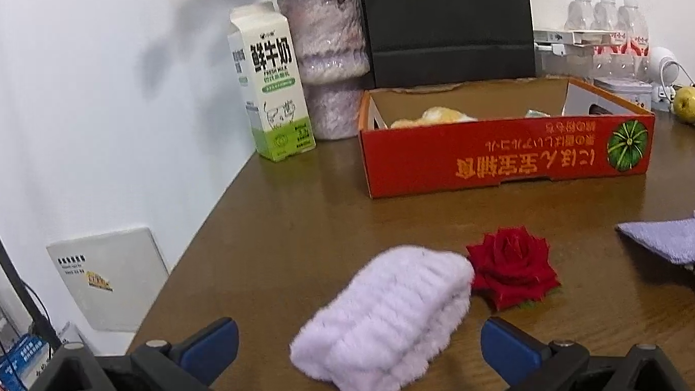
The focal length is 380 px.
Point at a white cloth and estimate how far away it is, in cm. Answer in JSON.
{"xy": [377, 336], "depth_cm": 17.0}
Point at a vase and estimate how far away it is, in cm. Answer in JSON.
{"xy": [324, 16], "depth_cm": 48.0}
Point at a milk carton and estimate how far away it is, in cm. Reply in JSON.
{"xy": [261, 46], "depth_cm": 46.6}
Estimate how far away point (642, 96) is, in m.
0.500
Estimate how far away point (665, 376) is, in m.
0.065
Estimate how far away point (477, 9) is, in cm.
48.1
